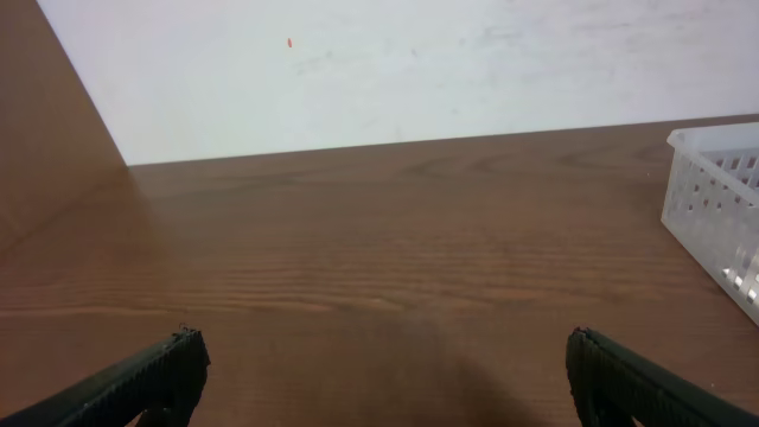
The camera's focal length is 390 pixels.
Question: If the gripper were to line up with the white perforated basket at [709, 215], would it shift left or right? Reply in plain English.
Answer: To line up with the white perforated basket, the gripper must shift right.

Question: Tell me the distance between the camera and the white perforated basket. Answer in centimeters. Reply in plain English.
Answer: The white perforated basket is at a depth of 29.6 centimetres.

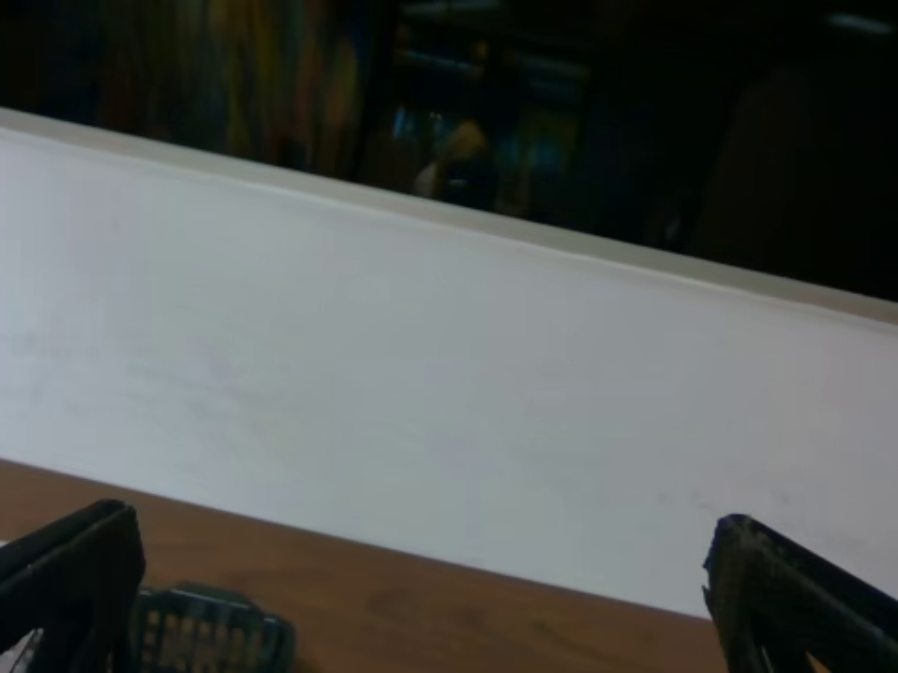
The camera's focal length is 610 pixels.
Question: If the gripper were to line up with the black basket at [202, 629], would it shift left or right? Reply in plain English.
Answer: To line up with the black basket, the gripper must shift left.

Question: Tell me the distance between the camera and the black basket. Answer in centimeters. Reply in plain English.
Answer: The black basket is at a depth of 41.3 centimetres.

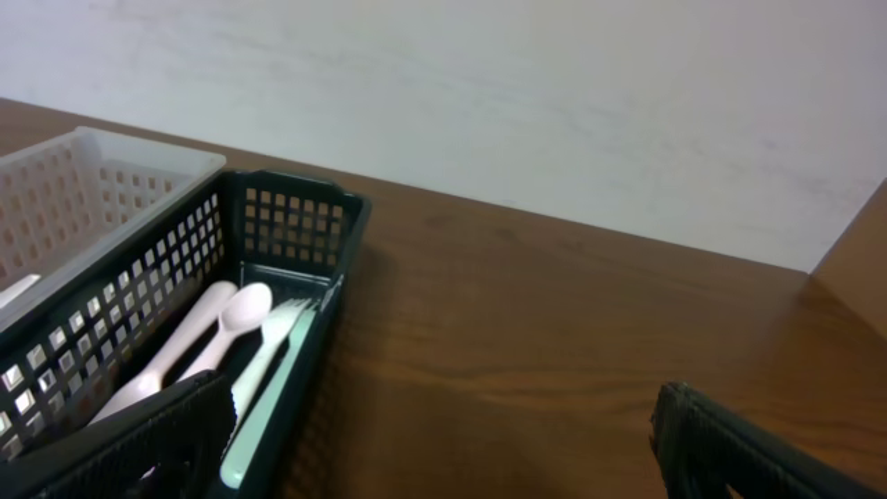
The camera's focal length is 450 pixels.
Question: If the gripper were to line up with the black basket at [266, 226], would it shift left or right? Reply in plain English.
Answer: To line up with the black basket at [266, 226], the gripper must shift left.

Question: Tell me the distance between the camera and the white plastic fork at [282, 319]. Answer in centimeters. Reply in plain English.
Answer: The white plastic fork at [282, 319] is at a depth of 31.7 centimetres.

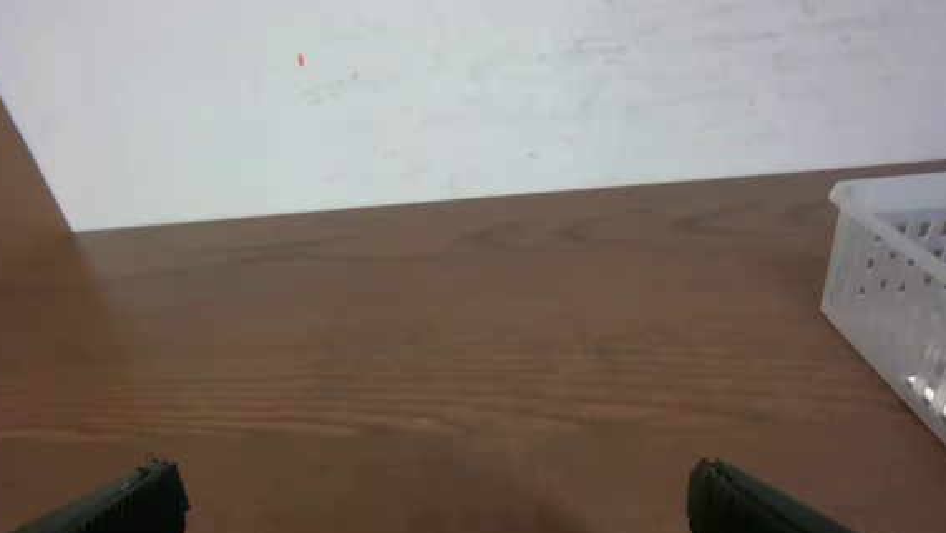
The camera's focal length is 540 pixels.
Question: If the gripper were to line up with the white perforated basket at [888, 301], would it shift left or right? Reply in plain English.
Answer: To line up with the white perforated basket, the gripper must shift right.

Question: Tell me the distance between the camera and the white perforated basket. Answer in centimeters. Reply in plain English.
Answer: The white perforated basket is at a depth of 29.6 centimetres.

